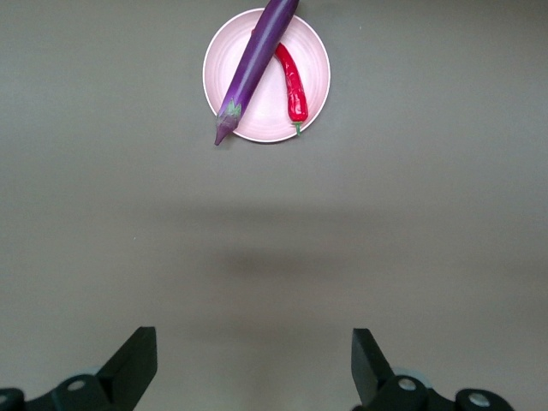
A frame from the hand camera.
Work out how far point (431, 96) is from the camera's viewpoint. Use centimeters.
53
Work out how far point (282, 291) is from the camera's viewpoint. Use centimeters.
59
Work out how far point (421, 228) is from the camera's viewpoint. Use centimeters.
57
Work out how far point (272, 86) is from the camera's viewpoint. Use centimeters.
53
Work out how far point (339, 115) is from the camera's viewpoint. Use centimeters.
54
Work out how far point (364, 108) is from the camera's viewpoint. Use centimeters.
54
